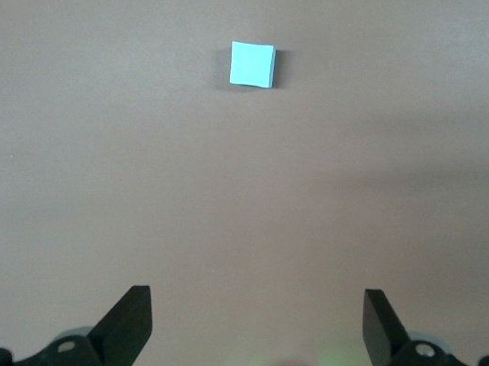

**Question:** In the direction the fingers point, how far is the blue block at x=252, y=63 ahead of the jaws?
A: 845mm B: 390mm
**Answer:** B

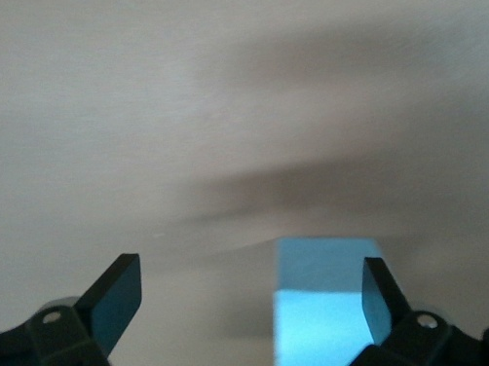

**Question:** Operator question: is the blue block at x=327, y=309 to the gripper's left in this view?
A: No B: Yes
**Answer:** A

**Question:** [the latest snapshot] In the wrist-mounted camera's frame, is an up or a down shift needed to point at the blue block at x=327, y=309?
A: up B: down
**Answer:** B

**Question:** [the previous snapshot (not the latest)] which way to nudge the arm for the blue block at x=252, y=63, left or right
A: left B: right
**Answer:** A

